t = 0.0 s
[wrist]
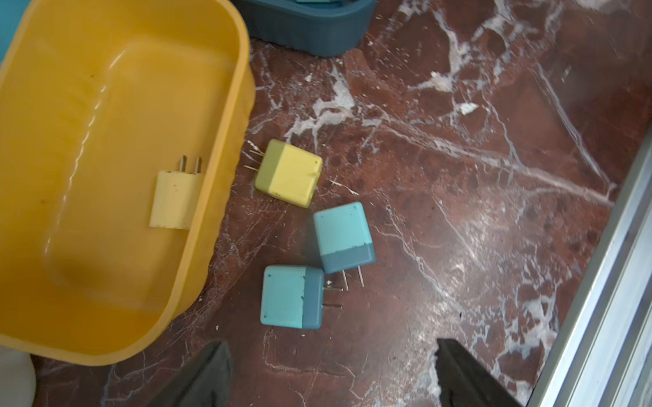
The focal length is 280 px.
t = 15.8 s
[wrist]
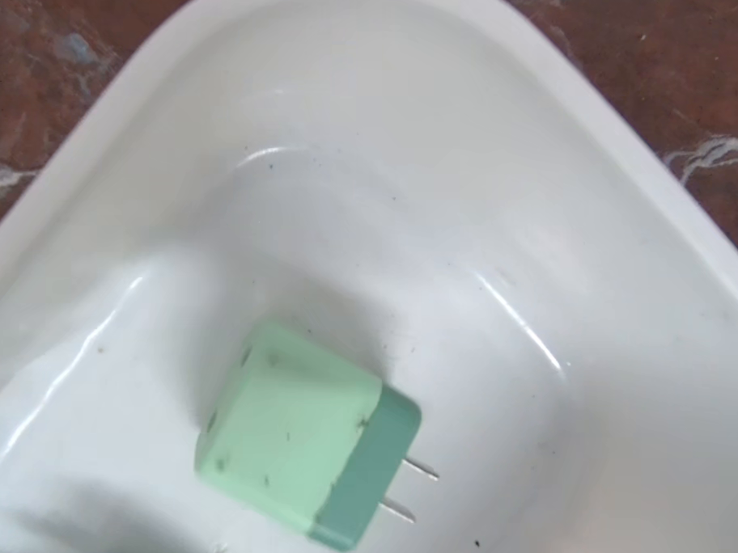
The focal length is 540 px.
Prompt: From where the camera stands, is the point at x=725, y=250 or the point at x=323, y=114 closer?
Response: The point at x=725, y=250, it seems.

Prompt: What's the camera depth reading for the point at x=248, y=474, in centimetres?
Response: The point at x=248, y=474 sits about 13 centimetres away.

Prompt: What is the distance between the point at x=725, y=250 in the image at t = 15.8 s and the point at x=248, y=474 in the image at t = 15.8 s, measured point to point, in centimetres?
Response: Best guess: 10 centimetres.

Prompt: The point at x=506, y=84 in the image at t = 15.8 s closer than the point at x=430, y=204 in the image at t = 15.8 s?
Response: Yes.

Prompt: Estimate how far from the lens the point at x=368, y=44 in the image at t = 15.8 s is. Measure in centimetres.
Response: Depth: 10 centimetres.

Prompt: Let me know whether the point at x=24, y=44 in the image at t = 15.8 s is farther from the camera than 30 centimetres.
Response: No.

